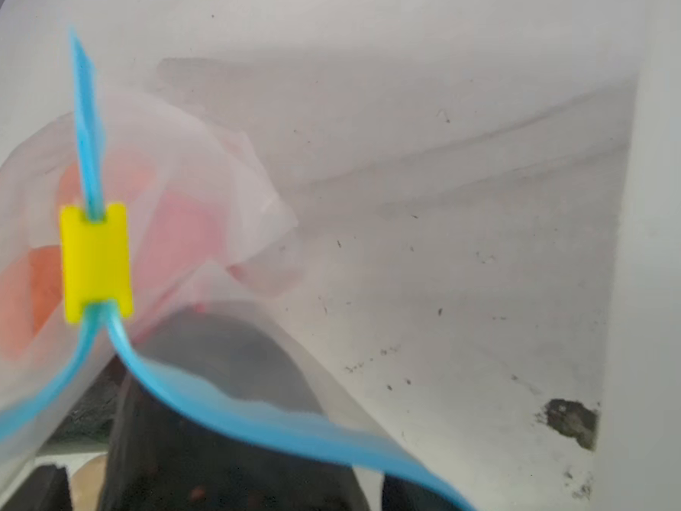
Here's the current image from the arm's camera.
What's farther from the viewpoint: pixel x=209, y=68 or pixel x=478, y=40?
pixel x=209, y=68
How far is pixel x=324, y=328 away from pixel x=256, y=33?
16.8 centimetres
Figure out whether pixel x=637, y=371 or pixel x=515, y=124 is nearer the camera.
pixel x=637, y=371
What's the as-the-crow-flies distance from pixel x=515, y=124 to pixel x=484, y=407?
10.5 centimetres
